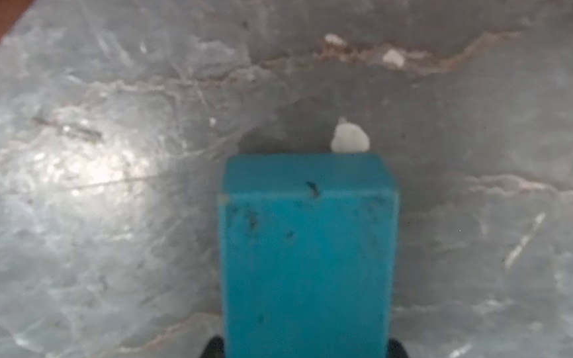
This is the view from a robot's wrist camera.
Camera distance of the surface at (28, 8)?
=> Approximately 7.4 centimeters.
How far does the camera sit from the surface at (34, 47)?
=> The camera is 7.7 centimeters from the surface at (34, 47).
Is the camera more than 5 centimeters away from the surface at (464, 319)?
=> Yes.
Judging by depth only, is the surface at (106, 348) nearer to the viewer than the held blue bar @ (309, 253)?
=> No.
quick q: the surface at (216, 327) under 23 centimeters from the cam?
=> Yes.
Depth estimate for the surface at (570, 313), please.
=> Approximately 10.7 centimeters.
